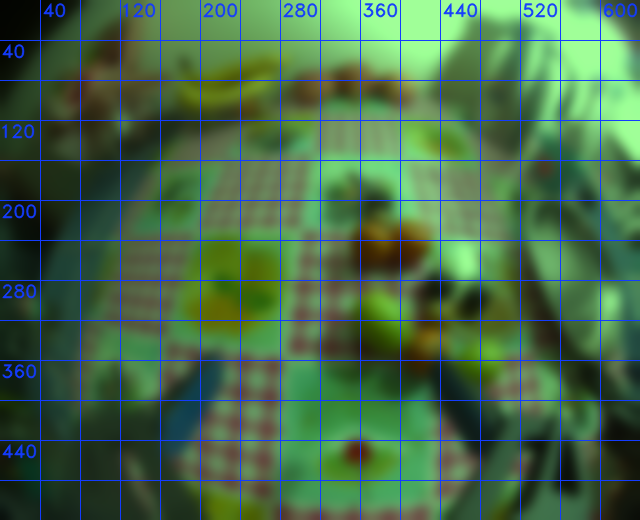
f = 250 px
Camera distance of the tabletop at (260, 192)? 26.9 cm
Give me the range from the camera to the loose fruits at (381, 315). 16.8 cm
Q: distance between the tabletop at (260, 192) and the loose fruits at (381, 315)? 20.0 cm
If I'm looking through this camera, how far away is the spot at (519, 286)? 20.6 cm
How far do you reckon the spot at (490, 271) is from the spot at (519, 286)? 4.2 cm
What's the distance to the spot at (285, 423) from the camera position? 16.7 cm
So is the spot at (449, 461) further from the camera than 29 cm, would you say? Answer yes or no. No
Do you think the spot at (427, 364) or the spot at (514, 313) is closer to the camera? The spot at (427, 364)
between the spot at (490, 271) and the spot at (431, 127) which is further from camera The spot at (431, 127)
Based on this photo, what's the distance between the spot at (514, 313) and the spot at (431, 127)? 31.2 cm
